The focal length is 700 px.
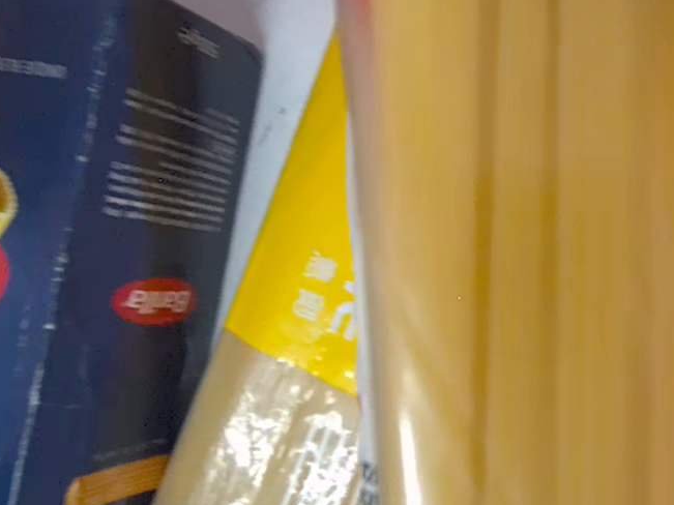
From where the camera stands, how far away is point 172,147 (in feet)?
0.875

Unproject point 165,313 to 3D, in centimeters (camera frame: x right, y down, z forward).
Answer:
(-5.7, 2.0, 27.3)

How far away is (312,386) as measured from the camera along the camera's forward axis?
0.823 feet

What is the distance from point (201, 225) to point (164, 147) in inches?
1.31

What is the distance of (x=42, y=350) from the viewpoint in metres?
0.246

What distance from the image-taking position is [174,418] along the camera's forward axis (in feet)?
0.940

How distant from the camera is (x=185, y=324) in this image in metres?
0.283

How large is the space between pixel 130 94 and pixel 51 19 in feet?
0.108

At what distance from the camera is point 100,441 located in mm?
260

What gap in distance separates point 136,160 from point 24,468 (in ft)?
0.311

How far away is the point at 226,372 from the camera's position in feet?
0.878

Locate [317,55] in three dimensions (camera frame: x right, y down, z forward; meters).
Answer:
(-0.005, -0.075, 0.293)

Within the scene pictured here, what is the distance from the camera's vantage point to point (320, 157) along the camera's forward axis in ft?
0.841
